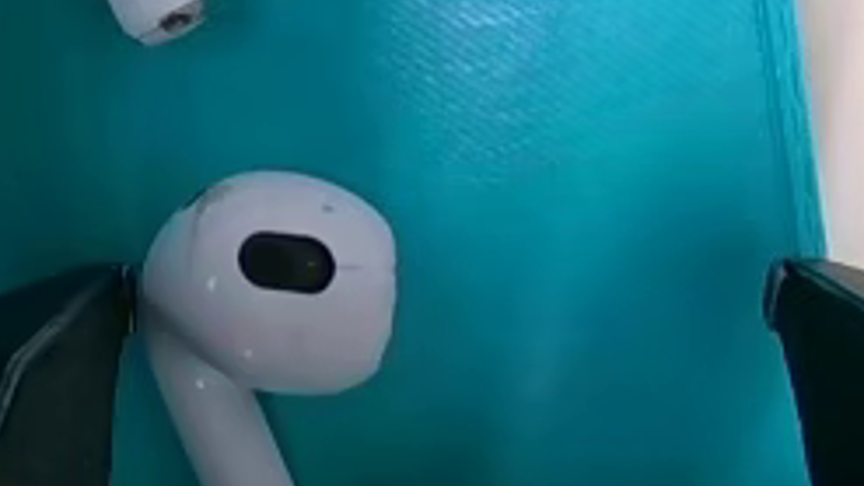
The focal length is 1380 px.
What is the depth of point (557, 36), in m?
0.106
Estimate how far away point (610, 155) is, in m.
0.108
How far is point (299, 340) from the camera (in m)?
0.097
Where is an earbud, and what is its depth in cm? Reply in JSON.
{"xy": [271, 288], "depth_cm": 9.7}
